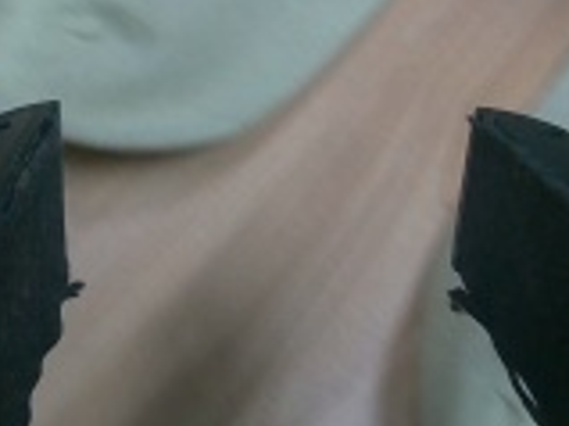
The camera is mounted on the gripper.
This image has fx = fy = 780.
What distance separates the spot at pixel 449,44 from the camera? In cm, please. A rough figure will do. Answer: 18
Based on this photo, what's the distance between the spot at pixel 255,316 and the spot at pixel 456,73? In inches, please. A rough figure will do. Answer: 3
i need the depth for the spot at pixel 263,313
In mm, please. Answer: 146
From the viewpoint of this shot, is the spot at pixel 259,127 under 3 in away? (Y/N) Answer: N.
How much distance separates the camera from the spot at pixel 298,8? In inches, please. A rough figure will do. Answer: 7
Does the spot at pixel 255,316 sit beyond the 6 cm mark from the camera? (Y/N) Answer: Y.
